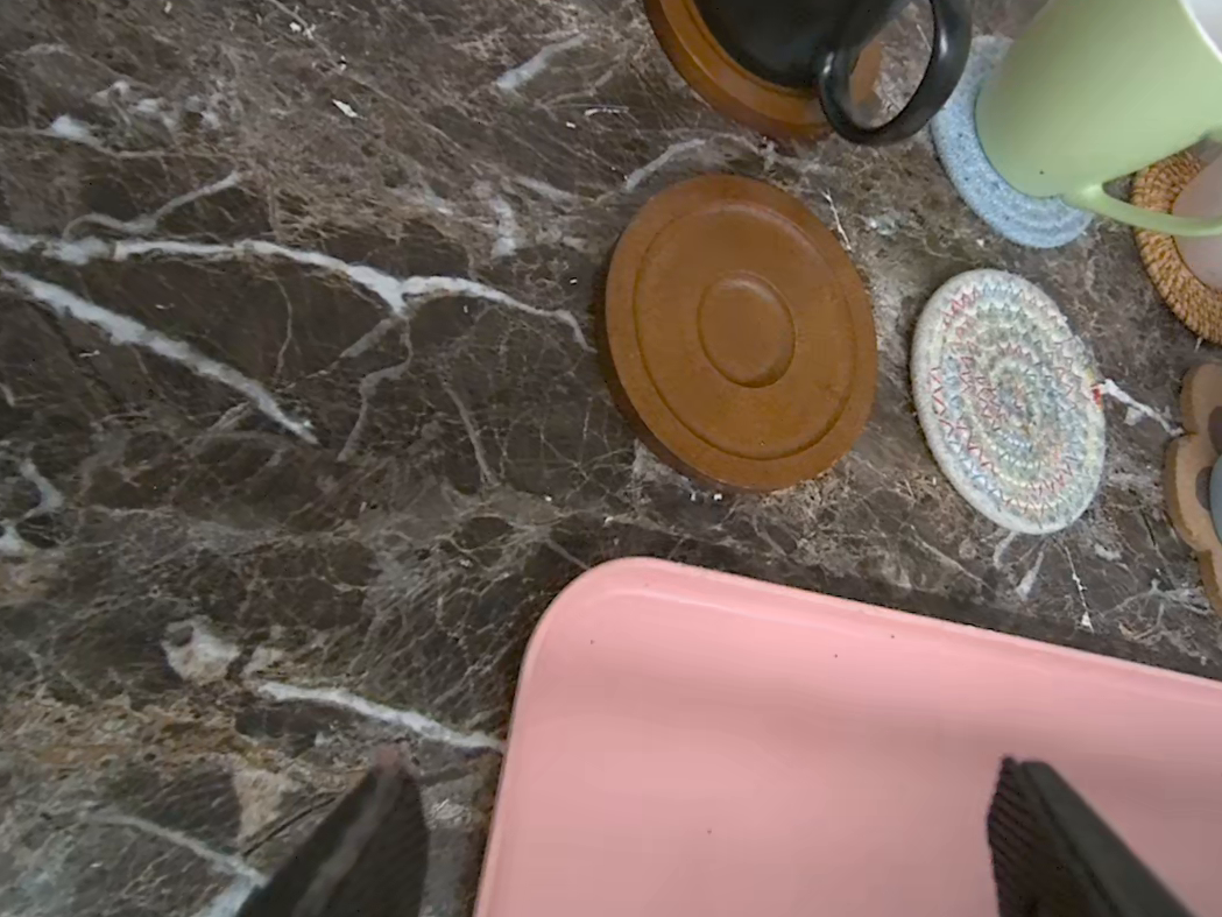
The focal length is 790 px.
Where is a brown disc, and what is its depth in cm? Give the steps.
Location: (735, 308)
Endpoints: (739, 176), (739, 488)
Apparent size = 488 − 176 = 312 px
Real size ≈ 10.8 cm
Depth = focal length × real size ÷ apparent size = 790 × 10.8 ÷ 312 = 27.3 cm
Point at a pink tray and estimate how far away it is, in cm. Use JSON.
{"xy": [735, 901], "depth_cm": 23.3}
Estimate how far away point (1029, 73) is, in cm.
33.0
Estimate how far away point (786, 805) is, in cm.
24.7
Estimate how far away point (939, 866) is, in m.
0.266
